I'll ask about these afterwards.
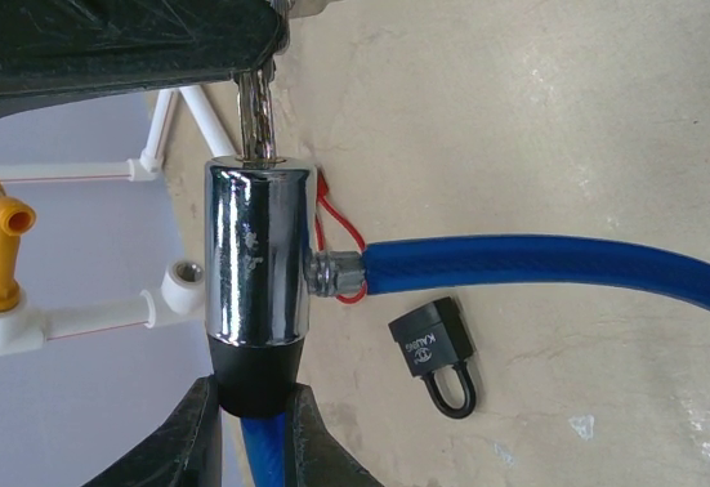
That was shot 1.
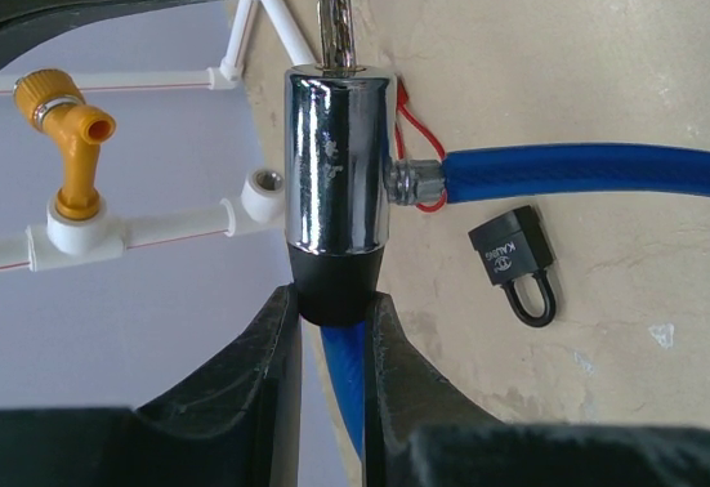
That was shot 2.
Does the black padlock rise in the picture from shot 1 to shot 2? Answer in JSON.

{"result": "yes"}

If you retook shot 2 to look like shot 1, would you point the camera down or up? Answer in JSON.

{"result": "up"}

